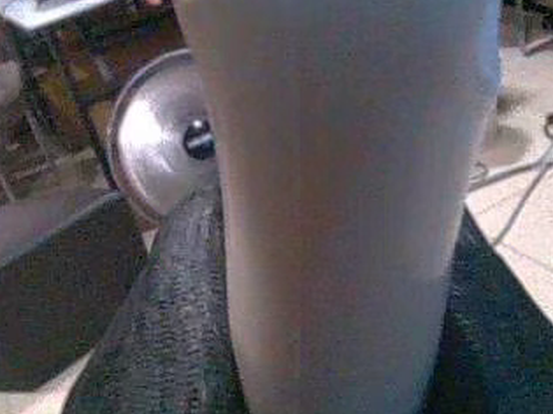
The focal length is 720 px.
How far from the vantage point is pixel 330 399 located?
6.1cm

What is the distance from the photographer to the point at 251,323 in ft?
0.20

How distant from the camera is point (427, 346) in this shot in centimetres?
6.3

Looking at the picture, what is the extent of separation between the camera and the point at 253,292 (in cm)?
5.8

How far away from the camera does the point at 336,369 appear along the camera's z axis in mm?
59

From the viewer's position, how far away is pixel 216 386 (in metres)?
0.06

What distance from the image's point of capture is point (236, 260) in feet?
0.19
